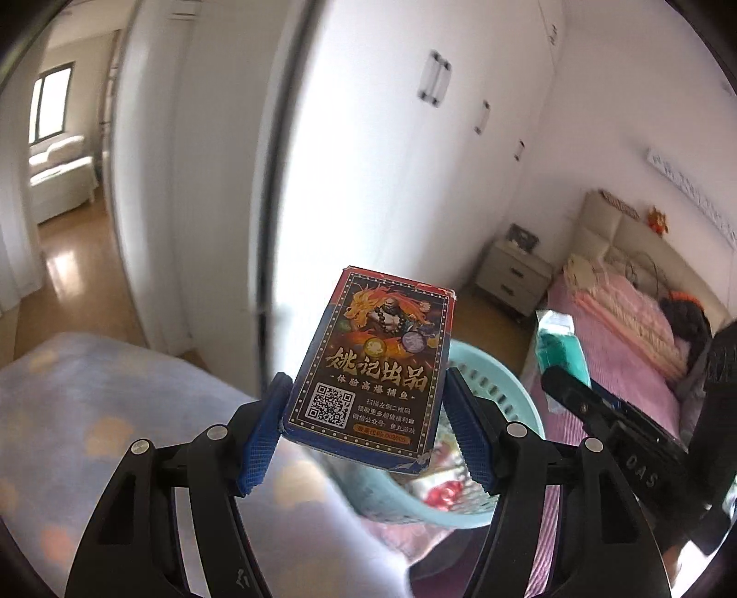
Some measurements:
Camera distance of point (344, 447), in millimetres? 85
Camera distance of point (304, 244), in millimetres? 476
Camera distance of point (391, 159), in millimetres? 547
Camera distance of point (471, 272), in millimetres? 2011
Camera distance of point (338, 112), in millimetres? 355
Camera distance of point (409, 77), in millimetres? 418
